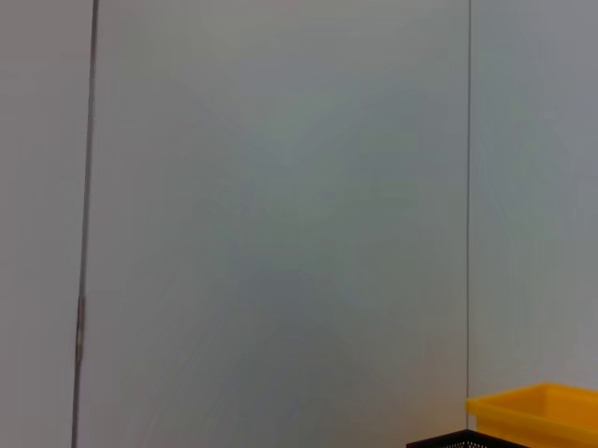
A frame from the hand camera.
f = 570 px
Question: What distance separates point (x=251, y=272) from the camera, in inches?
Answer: Approximately 17.8 in.

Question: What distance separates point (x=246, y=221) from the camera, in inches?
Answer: Approximately 17.8 in.

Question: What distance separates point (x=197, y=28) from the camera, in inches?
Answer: Approximately 17.0 in.

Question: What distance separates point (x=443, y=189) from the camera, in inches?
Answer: Approximately 23.4 in.

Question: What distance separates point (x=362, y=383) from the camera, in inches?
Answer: Approximately 20.4 in.

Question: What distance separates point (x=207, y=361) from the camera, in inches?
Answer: Approximately 16.9 in.

